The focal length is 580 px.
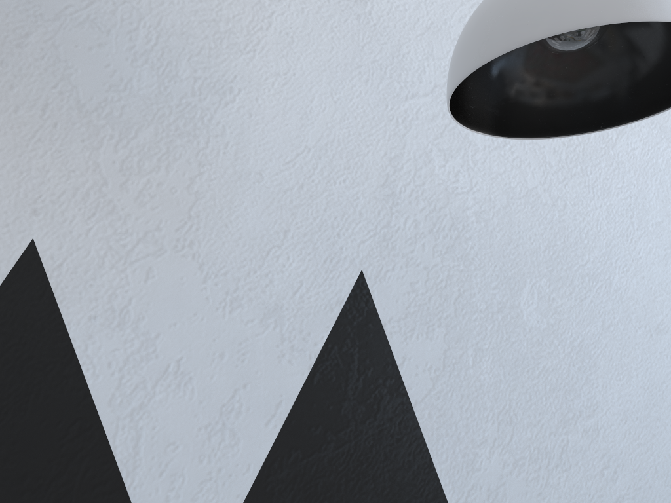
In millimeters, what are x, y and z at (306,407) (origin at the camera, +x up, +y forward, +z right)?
(-152, 585, -29)

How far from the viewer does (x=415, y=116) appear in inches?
26.6

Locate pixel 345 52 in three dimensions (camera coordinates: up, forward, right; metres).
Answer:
(0.23, 0.66, 0.01)

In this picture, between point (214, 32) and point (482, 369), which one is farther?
point (482, 369)

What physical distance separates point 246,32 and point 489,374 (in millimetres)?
463

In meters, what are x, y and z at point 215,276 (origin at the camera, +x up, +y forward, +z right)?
(-0.02, 0.57, -0.12)

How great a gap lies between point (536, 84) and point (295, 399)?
38 centimetres

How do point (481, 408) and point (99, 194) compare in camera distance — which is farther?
point (481, 408)

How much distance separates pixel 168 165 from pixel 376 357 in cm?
29

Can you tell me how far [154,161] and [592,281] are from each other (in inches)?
21.2

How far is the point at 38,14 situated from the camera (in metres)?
0.55

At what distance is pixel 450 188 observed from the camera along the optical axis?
0.68 metres

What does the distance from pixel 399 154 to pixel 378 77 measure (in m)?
0.09

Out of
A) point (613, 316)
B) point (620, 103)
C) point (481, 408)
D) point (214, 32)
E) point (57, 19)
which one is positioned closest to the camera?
point (620, 103)

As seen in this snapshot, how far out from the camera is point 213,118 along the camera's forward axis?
60cm

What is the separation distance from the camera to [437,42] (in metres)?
0.70

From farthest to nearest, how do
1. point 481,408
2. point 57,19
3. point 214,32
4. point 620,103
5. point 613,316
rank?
point 613,316 → point 481,408 → point 214,32 → point 57,19 → point 620,103

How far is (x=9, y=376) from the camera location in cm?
50

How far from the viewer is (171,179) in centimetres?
57

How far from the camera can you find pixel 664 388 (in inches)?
29.2

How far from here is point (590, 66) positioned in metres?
0.53

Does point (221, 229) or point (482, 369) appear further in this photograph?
point (482, 369)

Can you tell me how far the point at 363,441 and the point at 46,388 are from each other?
0.31 metres
